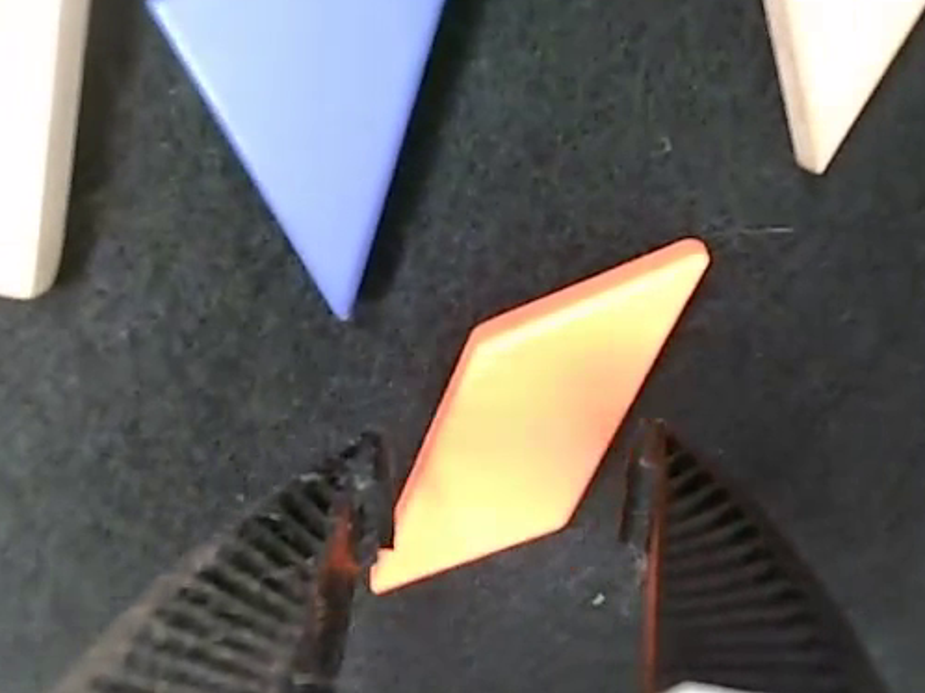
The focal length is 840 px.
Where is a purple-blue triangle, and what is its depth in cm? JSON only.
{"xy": [303, 28], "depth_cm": 10.6}
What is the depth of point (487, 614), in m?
0.15
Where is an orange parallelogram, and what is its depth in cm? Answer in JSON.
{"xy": [547, 381], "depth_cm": 12.8}
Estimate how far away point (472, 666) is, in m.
0.15
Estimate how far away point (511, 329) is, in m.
0.12
